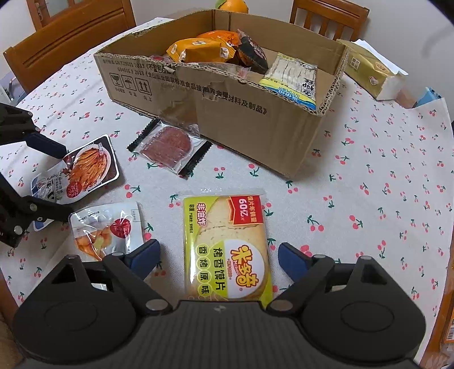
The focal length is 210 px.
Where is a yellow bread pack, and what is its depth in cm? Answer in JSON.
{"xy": [226, 251], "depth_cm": 13.7}
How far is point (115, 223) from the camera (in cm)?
15.3
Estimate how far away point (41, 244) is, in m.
0.150
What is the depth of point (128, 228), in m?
0.155
